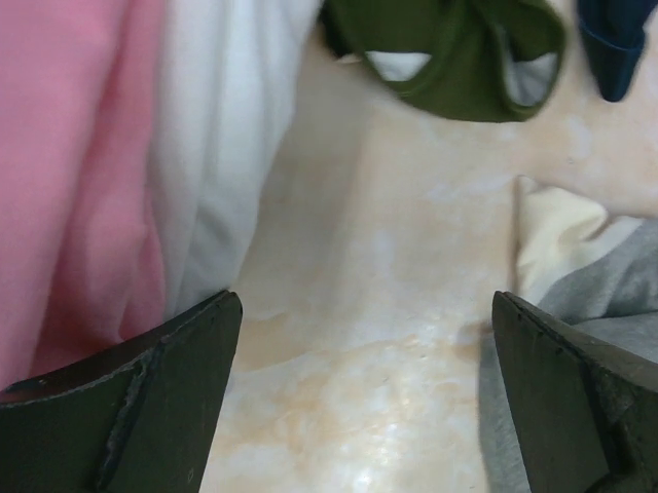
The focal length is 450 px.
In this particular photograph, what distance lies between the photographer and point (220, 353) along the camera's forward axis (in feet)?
0.438

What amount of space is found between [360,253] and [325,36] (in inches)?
4.28

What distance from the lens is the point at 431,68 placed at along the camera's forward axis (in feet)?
0.696

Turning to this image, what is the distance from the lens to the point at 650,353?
21.2cm

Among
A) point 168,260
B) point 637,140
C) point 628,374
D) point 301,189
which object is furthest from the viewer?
point 637,140

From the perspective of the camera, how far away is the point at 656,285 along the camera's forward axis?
0.755 feet

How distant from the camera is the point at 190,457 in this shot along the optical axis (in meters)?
0.113

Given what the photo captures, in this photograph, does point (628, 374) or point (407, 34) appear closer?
point (628, 374)

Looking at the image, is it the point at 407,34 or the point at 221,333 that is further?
the point at 407,34

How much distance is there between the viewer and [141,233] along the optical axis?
0.119m

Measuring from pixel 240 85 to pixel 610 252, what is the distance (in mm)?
208

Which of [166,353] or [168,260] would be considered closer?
[166,353]

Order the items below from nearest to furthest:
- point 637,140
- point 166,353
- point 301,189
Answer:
point 166,353
point 301,189
point 637,140

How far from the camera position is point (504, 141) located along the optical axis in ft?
0.797

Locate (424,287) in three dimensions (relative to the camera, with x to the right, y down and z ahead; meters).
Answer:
(0.052, 0.022, 0.239)

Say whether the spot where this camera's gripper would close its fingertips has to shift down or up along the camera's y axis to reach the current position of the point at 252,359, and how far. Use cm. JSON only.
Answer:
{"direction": "down", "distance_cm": 3.8}

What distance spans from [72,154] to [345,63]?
0.523 feet

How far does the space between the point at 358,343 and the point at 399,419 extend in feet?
0.160

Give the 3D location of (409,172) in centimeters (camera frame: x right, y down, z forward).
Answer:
(4.4, -4.0, 23.6)

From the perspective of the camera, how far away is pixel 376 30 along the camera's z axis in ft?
0.666

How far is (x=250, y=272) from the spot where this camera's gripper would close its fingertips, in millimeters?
93

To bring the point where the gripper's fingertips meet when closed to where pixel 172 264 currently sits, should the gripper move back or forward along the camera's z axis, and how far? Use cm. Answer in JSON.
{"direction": "back", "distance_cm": 2.0}

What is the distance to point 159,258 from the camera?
125 millimetres

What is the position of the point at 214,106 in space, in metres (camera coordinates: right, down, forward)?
(-0.032, -0.039, 0.127)

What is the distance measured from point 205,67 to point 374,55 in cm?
11.1

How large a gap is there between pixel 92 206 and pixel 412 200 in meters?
0.162

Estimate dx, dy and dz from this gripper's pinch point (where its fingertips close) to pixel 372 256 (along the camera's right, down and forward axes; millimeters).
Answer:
(12, -14, 86)
